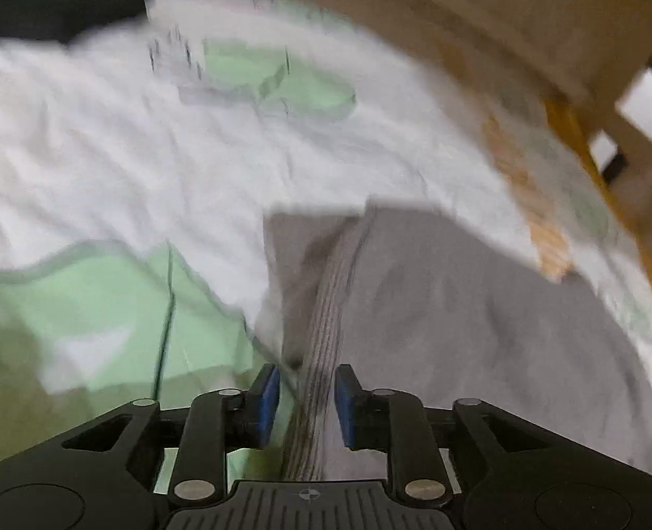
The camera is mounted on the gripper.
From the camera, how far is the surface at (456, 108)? 27.3 in from the camera.
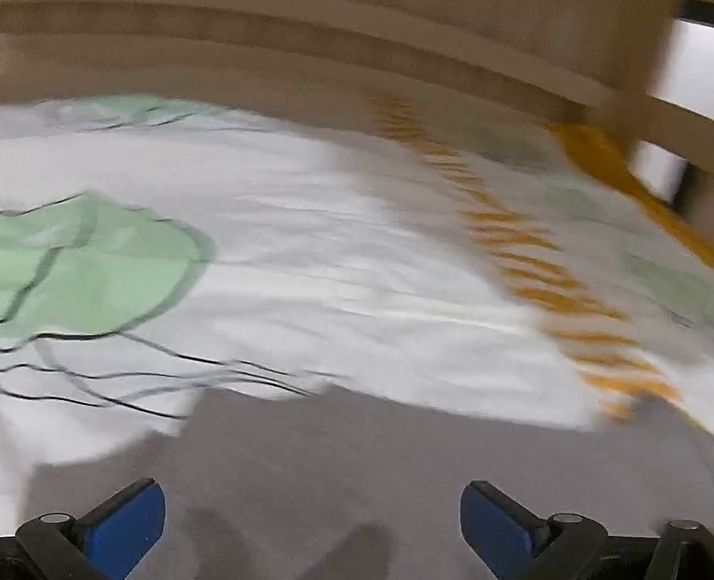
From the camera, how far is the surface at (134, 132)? 22.7 in from the camera.
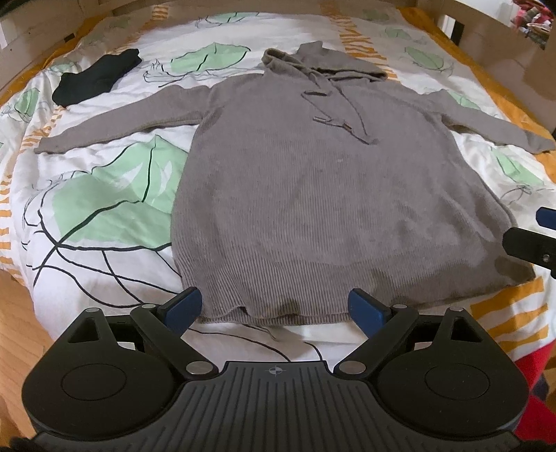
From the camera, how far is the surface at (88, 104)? 18.5 in from the camera.
